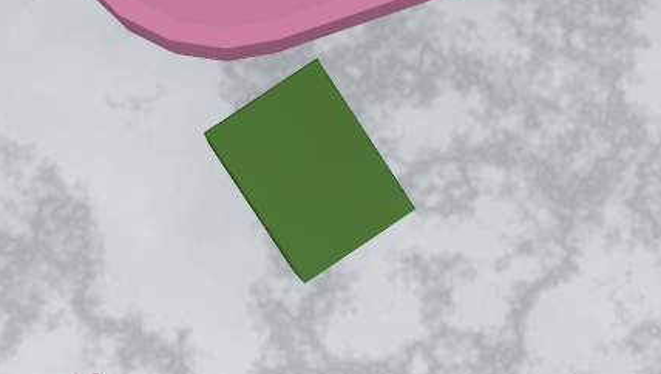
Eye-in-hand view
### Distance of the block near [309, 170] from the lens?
0.242 m

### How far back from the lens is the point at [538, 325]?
0.295 m

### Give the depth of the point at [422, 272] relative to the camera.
0.291 m

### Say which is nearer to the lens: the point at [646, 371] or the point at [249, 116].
The point at [249, 116]

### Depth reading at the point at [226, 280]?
0.284 m

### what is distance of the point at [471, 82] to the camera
0.294 m

